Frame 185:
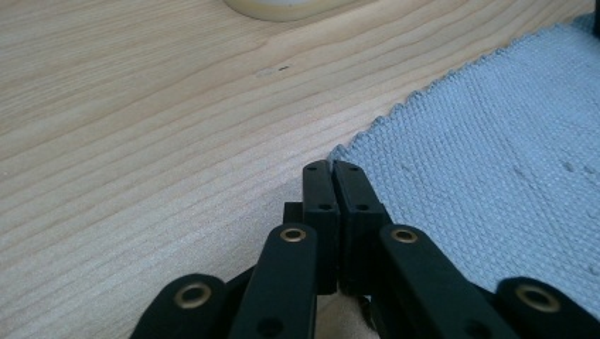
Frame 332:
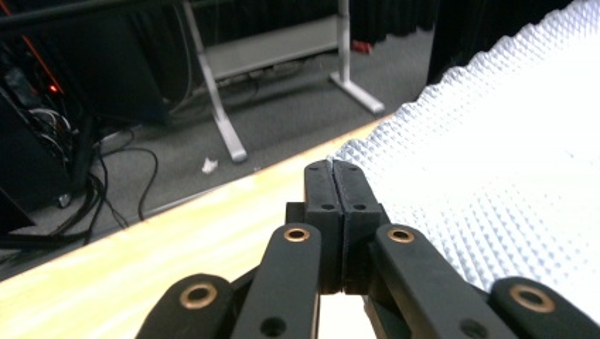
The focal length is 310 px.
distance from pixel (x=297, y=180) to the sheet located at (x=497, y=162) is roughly 26 cm
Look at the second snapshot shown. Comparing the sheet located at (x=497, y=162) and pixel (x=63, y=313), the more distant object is pixel (x=63, y=313).
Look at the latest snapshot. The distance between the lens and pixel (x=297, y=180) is 38 cm.
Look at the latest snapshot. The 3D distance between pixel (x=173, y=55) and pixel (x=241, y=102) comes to 43 cm.
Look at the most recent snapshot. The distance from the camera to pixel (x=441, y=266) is 6 cm.
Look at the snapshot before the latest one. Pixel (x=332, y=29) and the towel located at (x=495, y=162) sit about 11 cm from each other.
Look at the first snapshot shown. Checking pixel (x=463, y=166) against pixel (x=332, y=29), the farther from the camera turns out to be pixel (x=332, y=29).
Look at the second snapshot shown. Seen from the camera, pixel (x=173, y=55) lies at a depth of 166 cm.
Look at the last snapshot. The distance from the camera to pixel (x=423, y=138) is 16 cm.
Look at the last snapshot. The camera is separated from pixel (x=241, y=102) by 177 cm.
